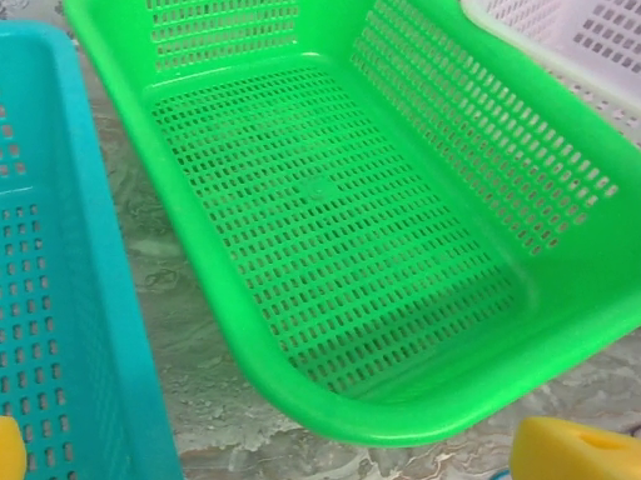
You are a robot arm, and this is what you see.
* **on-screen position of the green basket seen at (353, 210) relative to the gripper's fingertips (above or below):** above
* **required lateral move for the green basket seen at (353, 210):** right
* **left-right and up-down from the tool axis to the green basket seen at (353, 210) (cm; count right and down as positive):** [6.4, 5.0]
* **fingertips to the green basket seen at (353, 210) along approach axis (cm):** 27.1
